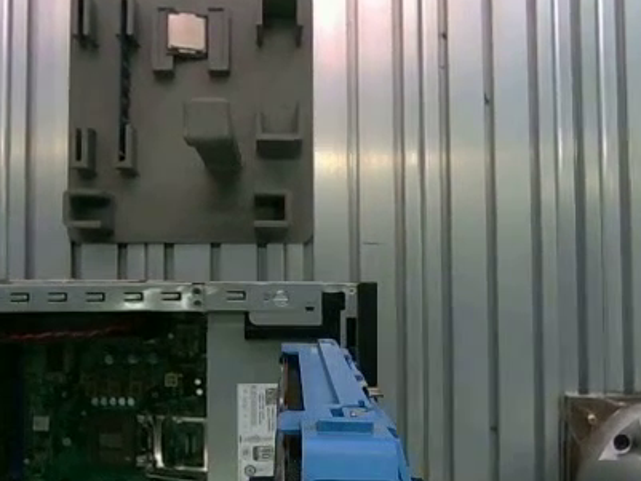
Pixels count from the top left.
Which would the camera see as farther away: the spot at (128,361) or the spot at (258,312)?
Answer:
The spot at (128,361).
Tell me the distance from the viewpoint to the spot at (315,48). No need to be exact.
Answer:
Approximately 0.56 meters.
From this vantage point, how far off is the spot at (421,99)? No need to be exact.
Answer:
Approximately 0.57 meters.
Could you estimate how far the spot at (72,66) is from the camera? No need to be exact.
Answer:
Approximately 0.54 meters.
